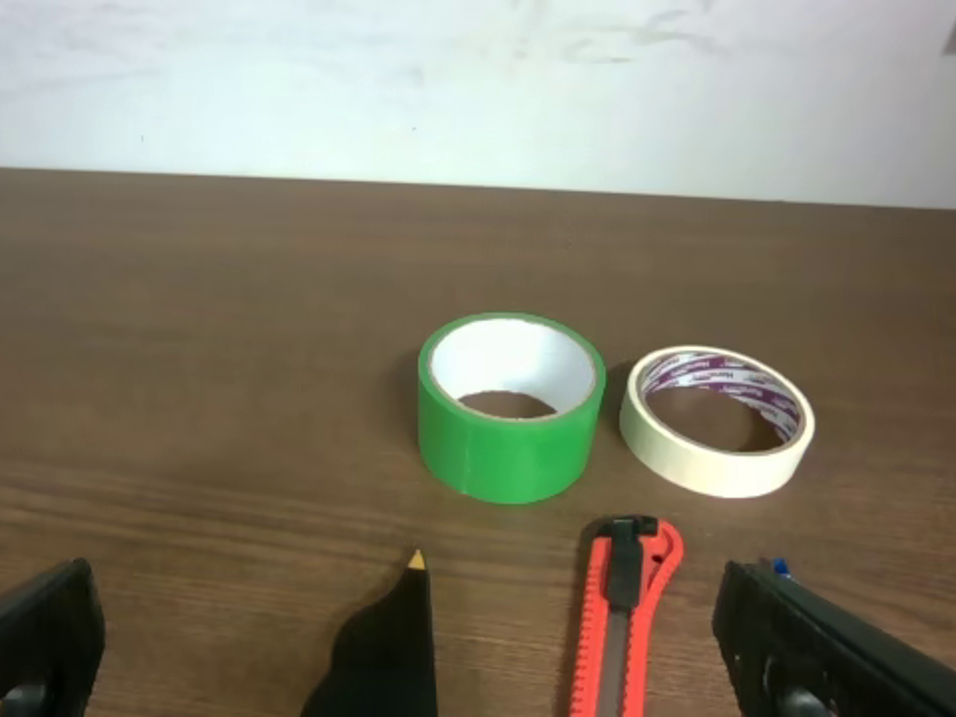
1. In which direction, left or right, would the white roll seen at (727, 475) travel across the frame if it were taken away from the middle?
right
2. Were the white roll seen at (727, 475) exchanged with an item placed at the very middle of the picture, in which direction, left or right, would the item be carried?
right
